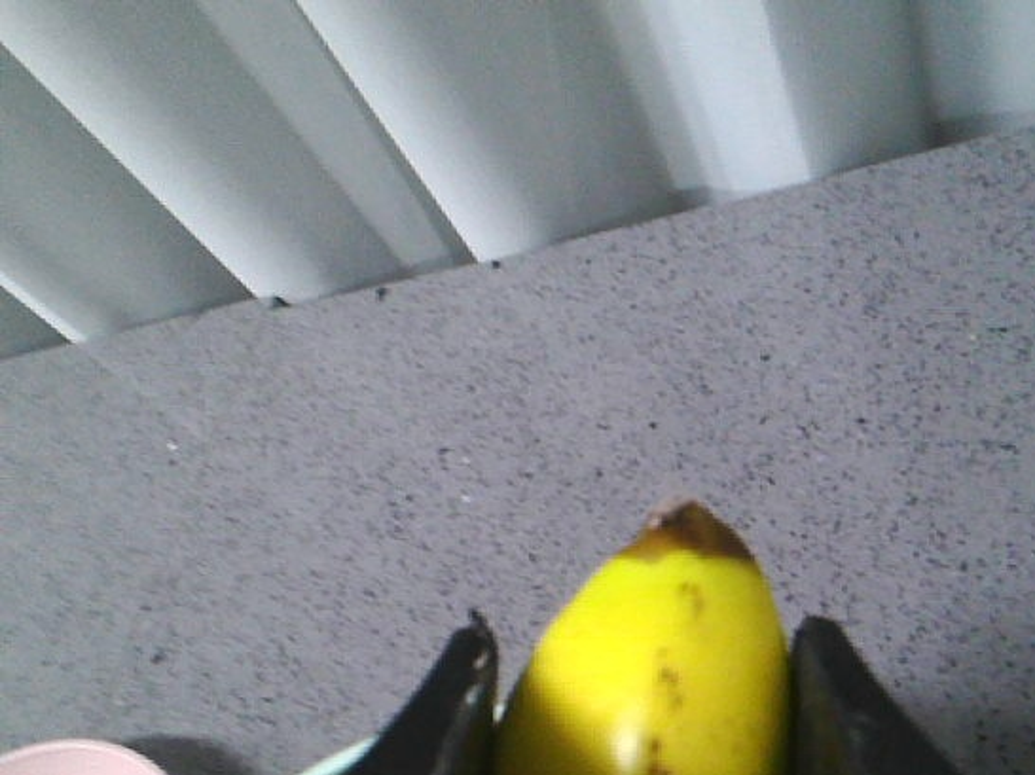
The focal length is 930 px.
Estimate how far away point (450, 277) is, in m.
0.448
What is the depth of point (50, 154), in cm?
45.1
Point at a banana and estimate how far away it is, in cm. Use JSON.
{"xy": [641, 739], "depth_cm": 8.3}
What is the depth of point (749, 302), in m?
0.365
